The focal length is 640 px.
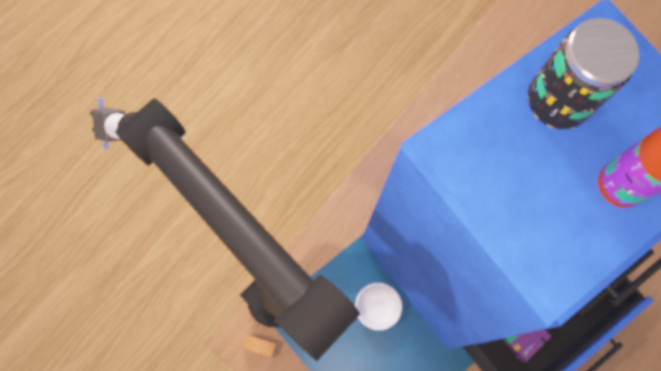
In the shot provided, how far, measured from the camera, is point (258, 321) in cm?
124.0

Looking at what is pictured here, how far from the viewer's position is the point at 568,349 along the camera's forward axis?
1259mm

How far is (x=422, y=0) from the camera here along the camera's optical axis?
7.795ft

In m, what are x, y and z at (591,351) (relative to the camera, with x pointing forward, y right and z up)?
(1.183, 0.493, -0.314)

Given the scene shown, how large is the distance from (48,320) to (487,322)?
151.9cm

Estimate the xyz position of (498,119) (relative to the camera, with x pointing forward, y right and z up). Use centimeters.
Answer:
(84.2, 22.1, 8.7)

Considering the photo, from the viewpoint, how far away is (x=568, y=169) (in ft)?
2.708

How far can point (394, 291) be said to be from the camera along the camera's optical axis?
127.4 centimetres

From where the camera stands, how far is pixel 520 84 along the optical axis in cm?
85.8

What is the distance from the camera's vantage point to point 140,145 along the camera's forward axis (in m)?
1.057

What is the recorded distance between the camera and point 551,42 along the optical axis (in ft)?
2.885

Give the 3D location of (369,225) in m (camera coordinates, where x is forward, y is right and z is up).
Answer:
(1.210, 0.074, -0.076)

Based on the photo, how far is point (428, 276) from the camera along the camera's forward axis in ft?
3.531
